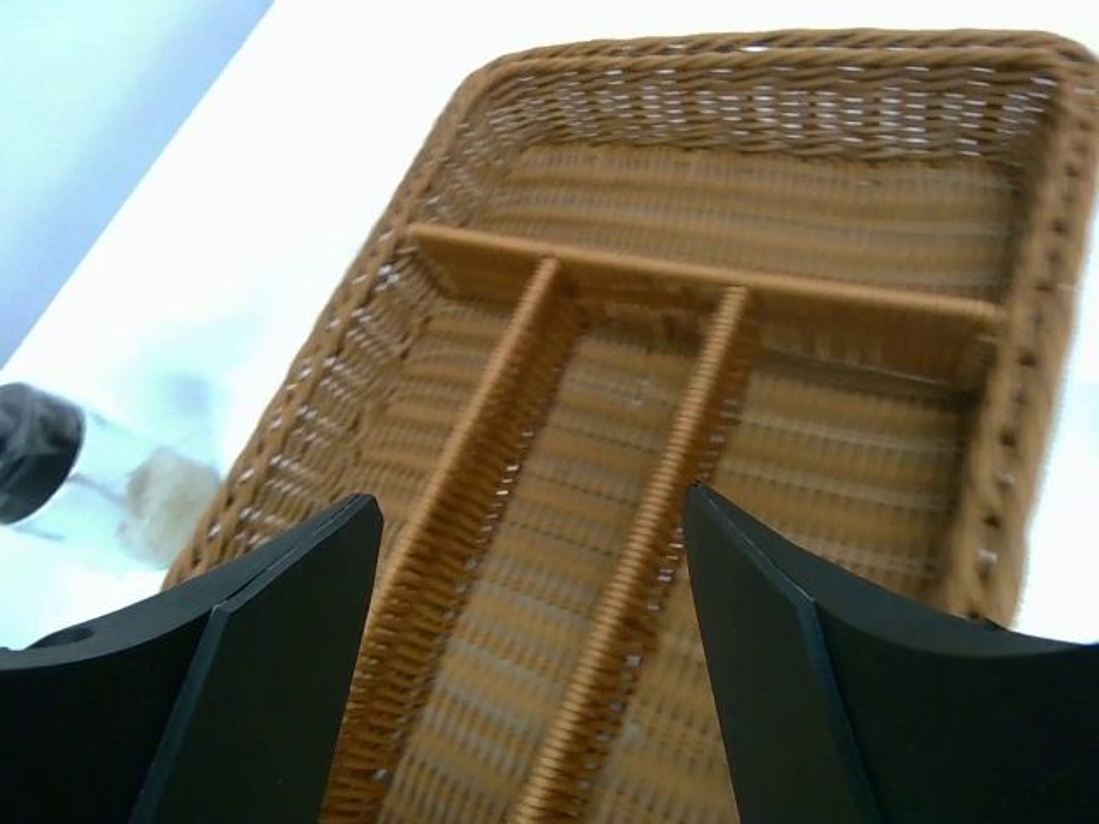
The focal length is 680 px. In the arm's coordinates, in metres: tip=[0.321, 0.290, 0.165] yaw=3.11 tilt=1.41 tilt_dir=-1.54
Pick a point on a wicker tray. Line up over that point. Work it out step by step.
Wicker tray: pixel (739, 60)
Spot straight below the gripper: (636, 604)
Error right in the image ≈ 0.071 m
Error up in the image ≈ 0.235 m
Image right, in the arm's axes = (cos(yaw), sin(yaw)) = (cos(3.11), sin(3.11)) = (-1.000, 0.032)
Image up, in the arm's axes = (-sin(yaw), cos(yaw)) = (-0.032, -1.000)
Move = error right · image right + error up · image up = 0.071 · (-1.000, 0.032) + 0.235 · (-0.032, -1.000) = (-0.079, -0.233) m
Target = tip + move = (0.321, 0.290) + (-0.079, -0.233) = (0.242, 0.057) m
Length of the move = √((-0.079)² + (-0.233)²) = 0.246 m
Already lined up (within 0.02 m)? 0.246 ≥ 0.02, so no
